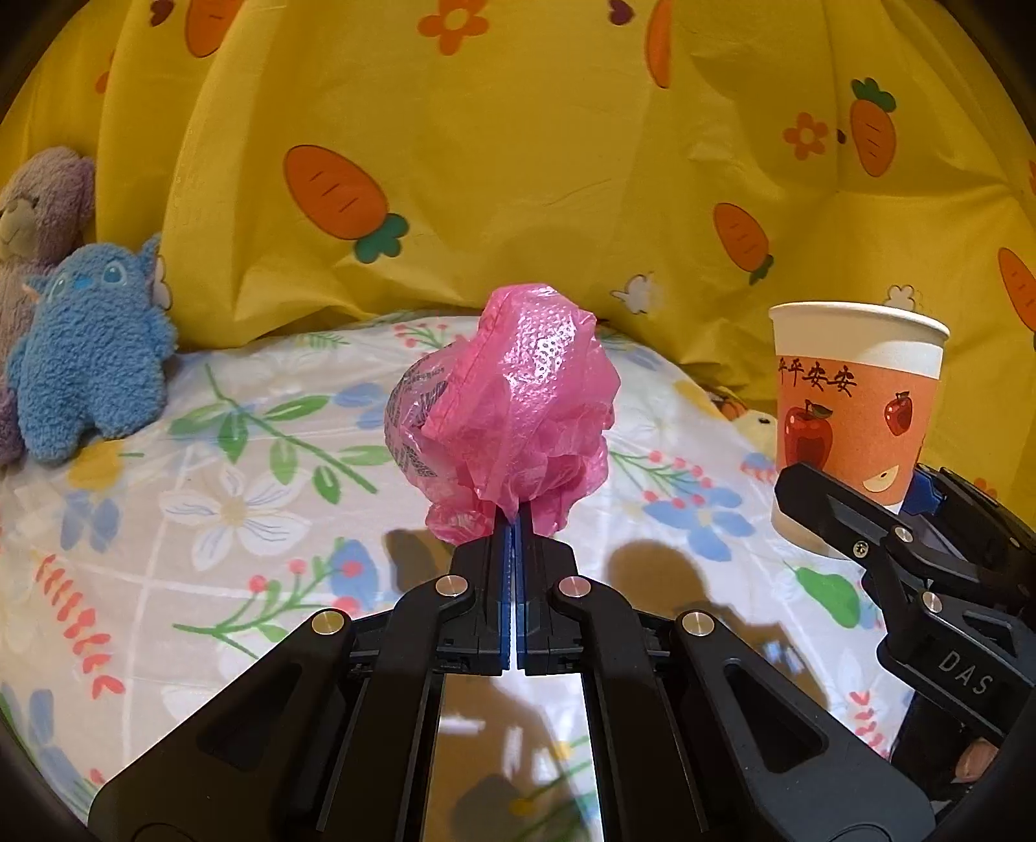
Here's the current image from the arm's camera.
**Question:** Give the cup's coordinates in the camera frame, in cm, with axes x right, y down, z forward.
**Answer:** (9.7, -1.0, 8.7)

